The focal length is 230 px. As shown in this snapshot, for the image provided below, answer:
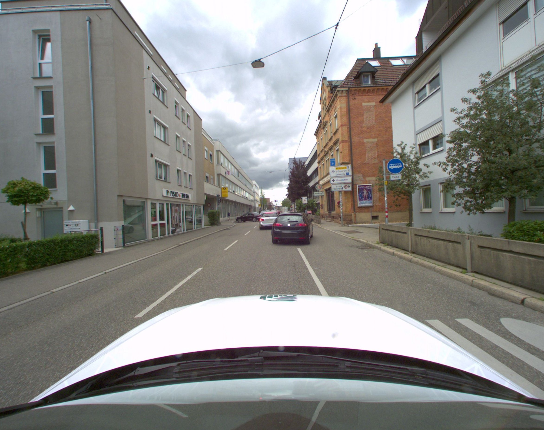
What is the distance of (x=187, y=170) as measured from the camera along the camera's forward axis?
66.5 feet

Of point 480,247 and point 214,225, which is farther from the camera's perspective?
point 214,225

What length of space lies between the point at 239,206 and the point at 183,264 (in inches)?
2143

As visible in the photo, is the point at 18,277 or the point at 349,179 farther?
the point at 349,179

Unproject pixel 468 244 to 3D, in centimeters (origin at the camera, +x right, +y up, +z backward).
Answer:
(425, -63, -483)

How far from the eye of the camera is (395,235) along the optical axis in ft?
25.8

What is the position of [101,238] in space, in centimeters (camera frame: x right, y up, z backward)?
(-698, -94, -936)

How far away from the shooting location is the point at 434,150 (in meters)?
10.9

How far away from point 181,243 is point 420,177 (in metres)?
12.4

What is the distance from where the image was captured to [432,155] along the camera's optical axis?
1096 cm

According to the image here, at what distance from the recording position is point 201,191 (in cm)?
2366

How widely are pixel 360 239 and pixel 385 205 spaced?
10416 millimetres

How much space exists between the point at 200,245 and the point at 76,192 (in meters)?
6.52

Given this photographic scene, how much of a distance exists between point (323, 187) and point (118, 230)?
870 inches

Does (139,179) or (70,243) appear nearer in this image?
(70,243)

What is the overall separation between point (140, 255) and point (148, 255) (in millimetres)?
379

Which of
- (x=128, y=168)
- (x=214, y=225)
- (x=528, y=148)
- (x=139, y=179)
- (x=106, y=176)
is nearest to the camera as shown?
(x=528, y=148)

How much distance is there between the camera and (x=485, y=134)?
5.74 m

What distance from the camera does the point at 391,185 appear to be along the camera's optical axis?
10.8 metres

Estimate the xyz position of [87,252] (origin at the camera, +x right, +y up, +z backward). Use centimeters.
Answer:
(-713, -144, -889)

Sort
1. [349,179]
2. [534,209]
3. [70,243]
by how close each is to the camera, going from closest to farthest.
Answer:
[534,209], [70,243], [349,179]

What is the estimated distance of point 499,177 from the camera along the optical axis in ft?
20.1

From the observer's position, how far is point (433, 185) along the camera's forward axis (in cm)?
1105
